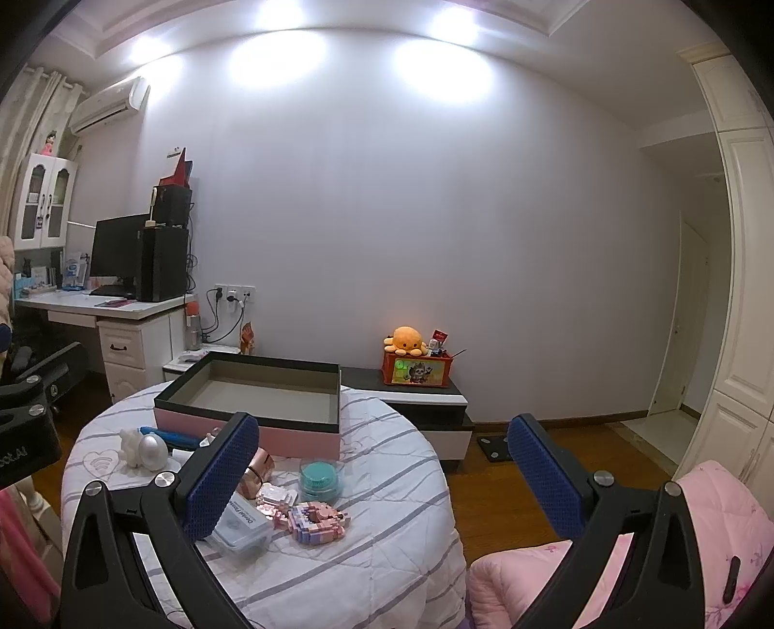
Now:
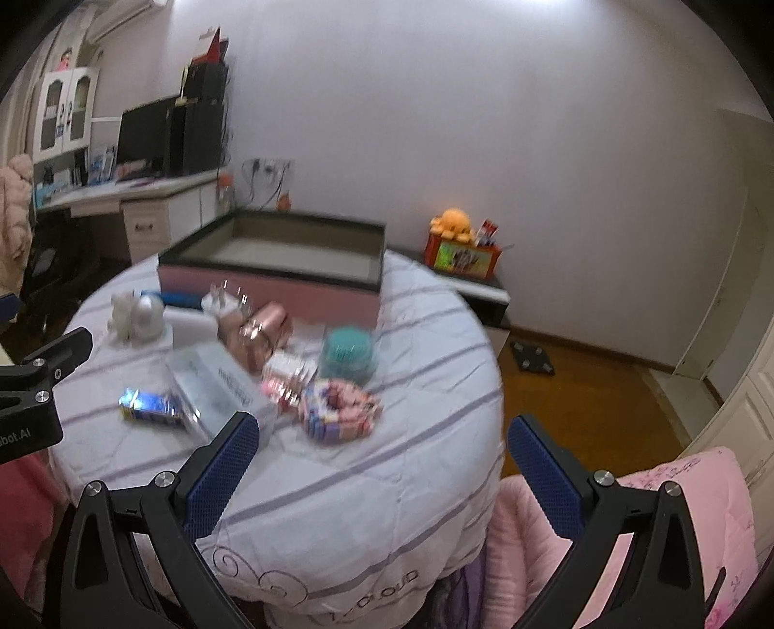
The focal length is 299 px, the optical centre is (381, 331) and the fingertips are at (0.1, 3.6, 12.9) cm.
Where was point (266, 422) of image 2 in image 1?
[265, 535]
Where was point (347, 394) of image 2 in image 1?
[322, 511]
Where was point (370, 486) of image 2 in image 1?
[349, 571]
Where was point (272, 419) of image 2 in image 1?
[269, 532]
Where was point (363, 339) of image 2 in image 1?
[329, 469]
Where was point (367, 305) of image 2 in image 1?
[330, 442]
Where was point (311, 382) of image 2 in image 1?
[294, 504]
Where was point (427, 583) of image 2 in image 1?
out of view
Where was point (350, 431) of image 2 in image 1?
[328, 536]
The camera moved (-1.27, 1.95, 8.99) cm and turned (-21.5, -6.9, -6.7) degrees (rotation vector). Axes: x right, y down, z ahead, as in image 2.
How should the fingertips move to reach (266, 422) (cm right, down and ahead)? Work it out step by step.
Match in image 1: (265, 535)
Lens distortion: too large to triangulate
Estimated depth ≈ 19.0 cm
Right of the camera ≈ -7.9 cm
Down from the camera ≈ 6.3 cm
Offset = (right, down, depth) − fingertips = (-7.9, 6.3, 19.0) − (0.1, 3.6, 12.9) = (-8.0, 2.7, 6.1) cm
Would closing now pinch that exact spot? no
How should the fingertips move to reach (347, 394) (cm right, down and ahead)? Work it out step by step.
Match in image 1: (322, 511)
Lens distortion: too large to triangulate
Estimated depth ≈ 22.0 cm
Right of the camera = (x − centre x) × depth / focal length = (347 − 381) × 22.0 / 299 = -2.5 cm
Down from the camera = (y − centre y) × depth / focal length = (394 − 331) × 22.0 / 299 = 4.6 cm
Offset = (right, down, depth) − fingertips = (-2.5, 4.6, 22.0) − (0.1, 3.6, 12.9) = (-2.6, 1.0, 9.1) cm
Would closing now pinch that exact spot? no
